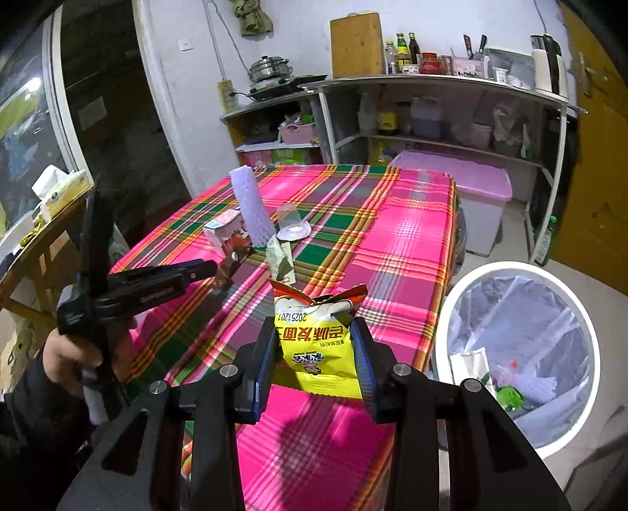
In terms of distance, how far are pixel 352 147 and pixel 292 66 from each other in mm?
783

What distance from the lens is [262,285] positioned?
0.892ft

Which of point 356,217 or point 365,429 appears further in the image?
point 356,217

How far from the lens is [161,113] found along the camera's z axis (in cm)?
102.2

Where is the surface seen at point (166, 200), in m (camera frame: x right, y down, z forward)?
(-1.759, -0.770, 2.459)

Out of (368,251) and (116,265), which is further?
(116,265)

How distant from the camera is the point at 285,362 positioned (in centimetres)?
11.2

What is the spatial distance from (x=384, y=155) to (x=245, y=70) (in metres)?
1.118

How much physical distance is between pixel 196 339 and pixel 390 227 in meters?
0.270

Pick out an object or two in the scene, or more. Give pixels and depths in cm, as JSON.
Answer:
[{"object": "white trash bin", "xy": [444, 326], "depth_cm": 20.6}, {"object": "pink plaid tablecloth", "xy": [408, 236], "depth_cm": 28.1}, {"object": "yellow snack bag", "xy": [314, 338], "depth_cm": 10.6}]

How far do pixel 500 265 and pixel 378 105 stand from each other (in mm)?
1126

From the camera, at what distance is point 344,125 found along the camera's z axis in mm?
1082

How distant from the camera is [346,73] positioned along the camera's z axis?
1.020m

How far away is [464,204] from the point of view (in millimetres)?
756

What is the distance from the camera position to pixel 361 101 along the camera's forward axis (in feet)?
3.369

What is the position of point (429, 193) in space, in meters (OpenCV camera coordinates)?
(0.192, -0.115, 0.350)

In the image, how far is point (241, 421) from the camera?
63mm

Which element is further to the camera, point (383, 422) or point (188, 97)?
point (188, 97)
